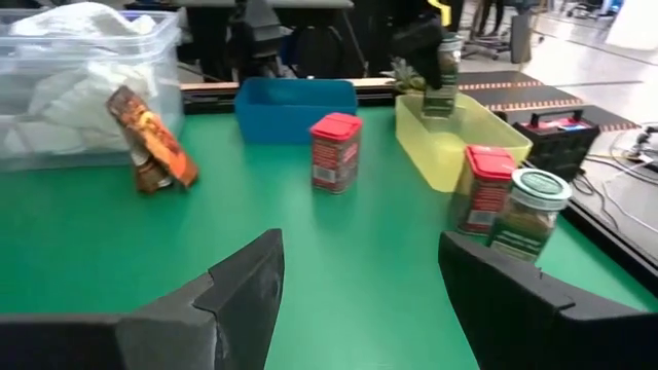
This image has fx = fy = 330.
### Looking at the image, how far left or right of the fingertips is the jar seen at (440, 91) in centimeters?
Right 13.6cm.

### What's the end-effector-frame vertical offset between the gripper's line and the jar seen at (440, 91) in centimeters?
Up 1.7cm.

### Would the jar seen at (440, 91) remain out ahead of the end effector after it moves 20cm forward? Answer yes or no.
Yes.

